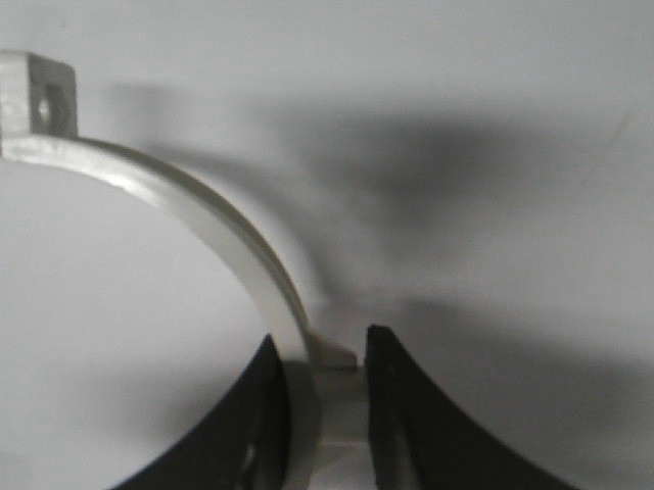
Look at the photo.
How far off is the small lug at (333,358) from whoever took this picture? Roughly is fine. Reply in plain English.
Estimated at 103mm.

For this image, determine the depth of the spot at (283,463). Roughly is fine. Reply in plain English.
It's 66mm away.

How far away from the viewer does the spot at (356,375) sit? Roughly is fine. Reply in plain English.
Roughly 91mm.

